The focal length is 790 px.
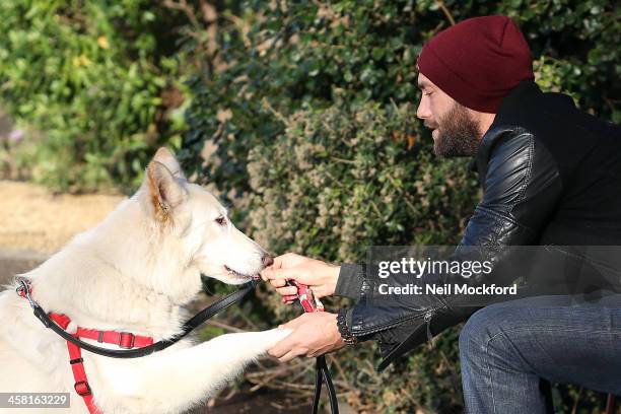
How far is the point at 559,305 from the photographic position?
2619mm

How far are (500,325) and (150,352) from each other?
128cm

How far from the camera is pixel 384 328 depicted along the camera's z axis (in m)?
2.78

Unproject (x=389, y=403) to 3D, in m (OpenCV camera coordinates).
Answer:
(0.42, 1.04, 4.21)

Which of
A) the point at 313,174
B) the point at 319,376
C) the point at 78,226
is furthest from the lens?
the point at 78,226

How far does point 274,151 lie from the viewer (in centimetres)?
447

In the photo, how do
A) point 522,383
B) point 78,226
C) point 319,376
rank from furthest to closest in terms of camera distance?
point 78,226
point 319,376
point 522,383

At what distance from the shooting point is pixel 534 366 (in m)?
2.52

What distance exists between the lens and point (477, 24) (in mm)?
2869

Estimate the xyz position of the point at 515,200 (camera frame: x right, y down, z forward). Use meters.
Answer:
(0.66, -0.02, 2.54)

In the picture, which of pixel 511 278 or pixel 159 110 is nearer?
pixel 511 278

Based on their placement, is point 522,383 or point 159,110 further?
point 159,110

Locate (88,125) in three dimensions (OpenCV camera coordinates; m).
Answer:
(-2.46, -0.91, 8.80)

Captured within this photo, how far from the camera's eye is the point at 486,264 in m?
2.59

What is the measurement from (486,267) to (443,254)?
1.44 meters

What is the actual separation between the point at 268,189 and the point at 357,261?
0.70 metres

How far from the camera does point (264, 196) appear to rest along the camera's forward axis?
4.48 m

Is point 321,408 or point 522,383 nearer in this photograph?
point 522,383

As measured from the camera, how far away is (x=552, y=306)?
257 cm

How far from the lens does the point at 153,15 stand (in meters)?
8.73

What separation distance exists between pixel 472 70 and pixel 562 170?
519mm

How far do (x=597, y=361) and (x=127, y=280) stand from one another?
66.5 inches

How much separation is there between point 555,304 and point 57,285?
178cm
